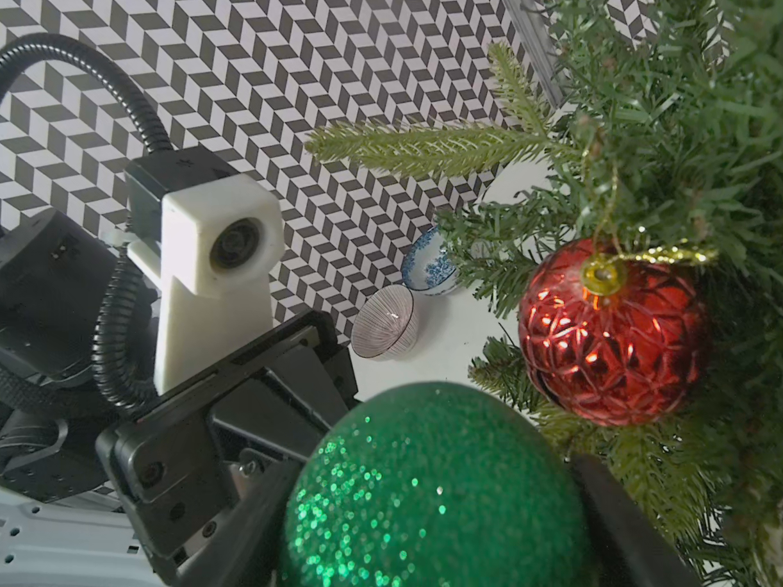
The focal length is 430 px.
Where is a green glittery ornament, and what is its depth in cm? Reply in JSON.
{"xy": [434, 509], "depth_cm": 6.7}
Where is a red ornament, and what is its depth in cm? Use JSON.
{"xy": [613, 328], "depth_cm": 11.7}
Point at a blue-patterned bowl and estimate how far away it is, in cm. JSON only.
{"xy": [429, 272], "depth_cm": 69.3}
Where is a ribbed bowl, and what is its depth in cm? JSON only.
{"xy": [382, 336], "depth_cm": 65.2}
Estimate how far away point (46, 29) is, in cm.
47.9
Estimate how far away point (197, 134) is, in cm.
58.3
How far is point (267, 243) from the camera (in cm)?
15.7
